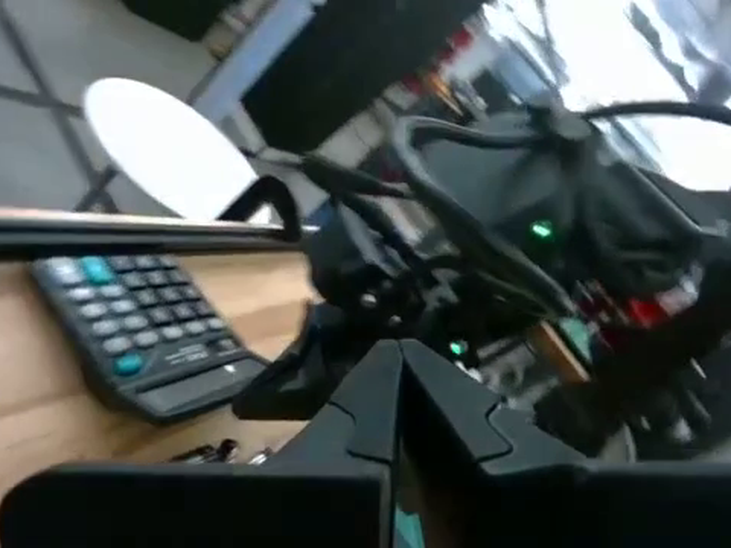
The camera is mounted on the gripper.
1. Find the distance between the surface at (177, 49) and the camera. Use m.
The camera is 2.941 meters from the surface at (177, 49).
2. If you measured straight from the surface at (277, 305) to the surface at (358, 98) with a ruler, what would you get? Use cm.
It's about 264.3 centimeters.
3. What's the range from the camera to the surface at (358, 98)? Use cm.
Depth: 291.7 centimeters.
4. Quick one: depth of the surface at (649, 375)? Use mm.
Somewhere near 515 millimeters.
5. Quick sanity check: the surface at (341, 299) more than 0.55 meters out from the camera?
Nope
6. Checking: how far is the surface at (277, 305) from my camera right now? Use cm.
That's 50.0 centimeters.
